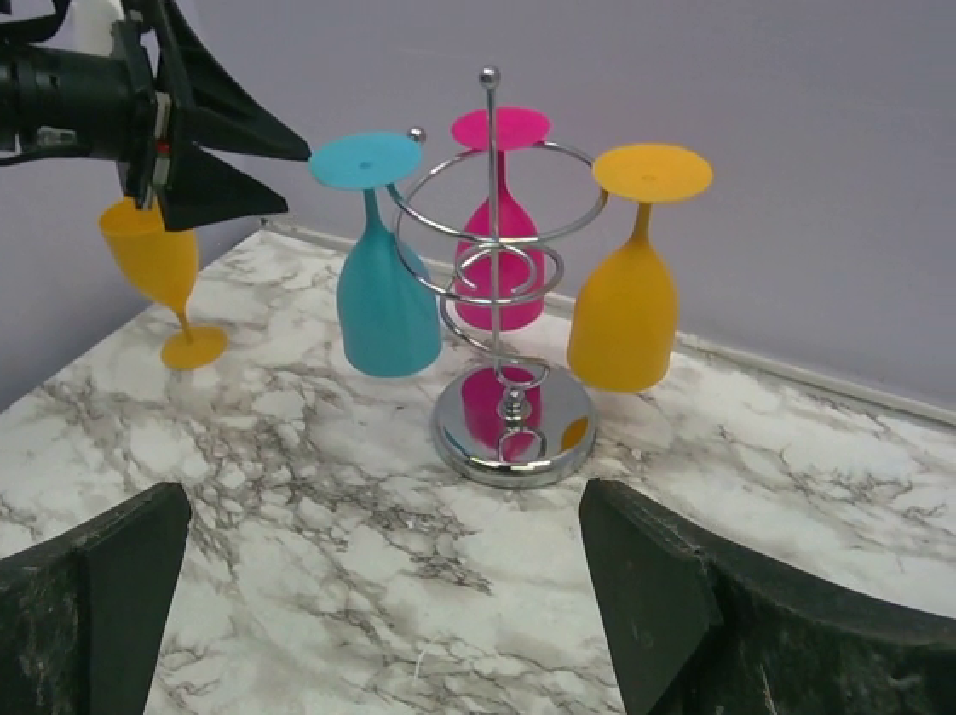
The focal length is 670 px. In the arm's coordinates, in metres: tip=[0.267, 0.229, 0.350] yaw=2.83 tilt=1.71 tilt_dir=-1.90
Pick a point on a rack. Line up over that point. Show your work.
Rack: pixel (513, 428)
Going straight down, the gripper lands: below the picture
Error right in the picture ≈ 0.071 m
Error up in the picture ≈ 0.322 m
Picture right, in the arm's axes = (cos(yaw), sin(yaw)) = (cos(2.83), sin(2.83)) = (-0.952, 0.307)
Picture up, in the arm's axes = (-sin(yaw), cos(yaw)) = (-0.307, -0.952)
Move = error right · picture right + error up · picture up = 0.071 · (-0.952, 0.307) + 0.322 · (-0.307, -0.952) = (-0.166, -0.285) m
New position = tip + move = (0.267, 0.229) + (-0.166, -0.285) = (0.101, -0.056) m
Length of the move = √((-0.166)² + (-0.285)²) = 0.330 m
Already lined up (within 0.02 m)? 0.330 ≥ 0.02, so no
